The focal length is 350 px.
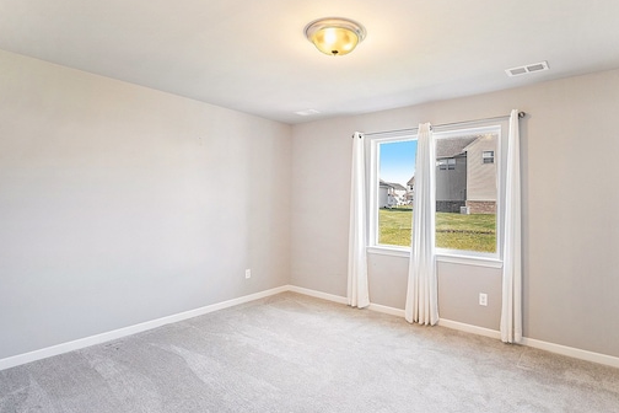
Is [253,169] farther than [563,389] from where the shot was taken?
Yes

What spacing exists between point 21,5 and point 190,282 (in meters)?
2.94

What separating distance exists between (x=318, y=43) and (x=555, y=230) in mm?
2713

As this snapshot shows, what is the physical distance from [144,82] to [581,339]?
15.9 ft

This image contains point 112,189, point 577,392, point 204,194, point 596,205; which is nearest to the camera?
point 577,392

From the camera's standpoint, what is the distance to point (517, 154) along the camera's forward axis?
3.28 metres

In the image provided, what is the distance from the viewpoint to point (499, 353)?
3.10 metres

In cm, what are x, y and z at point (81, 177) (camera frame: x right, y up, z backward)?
(-210, 27, -343)

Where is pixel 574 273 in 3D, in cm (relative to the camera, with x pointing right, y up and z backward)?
(242, -61, -301)

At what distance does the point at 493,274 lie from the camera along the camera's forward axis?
3.53m

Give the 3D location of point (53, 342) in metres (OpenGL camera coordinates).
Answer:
(-2.23, -1.19, -3.27)

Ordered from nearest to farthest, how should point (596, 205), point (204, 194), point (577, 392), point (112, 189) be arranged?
1. point (577, 392)
2. point (596, 205)
3. point (112, 189)
4. point (204, 194)

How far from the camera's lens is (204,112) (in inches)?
172

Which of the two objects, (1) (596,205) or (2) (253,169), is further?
(2) (253,169)

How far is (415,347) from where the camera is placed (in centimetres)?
331

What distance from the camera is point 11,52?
3037 millimetres

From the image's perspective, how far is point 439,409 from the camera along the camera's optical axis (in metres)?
2.30

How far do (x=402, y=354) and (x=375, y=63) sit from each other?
2601 mm

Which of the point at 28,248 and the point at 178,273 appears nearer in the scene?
the point at 28,248

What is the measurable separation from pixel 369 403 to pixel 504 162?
2.64 m

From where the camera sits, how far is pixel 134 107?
3773mm

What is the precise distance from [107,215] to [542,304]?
4301 mm

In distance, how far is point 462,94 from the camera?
3628 millimetres
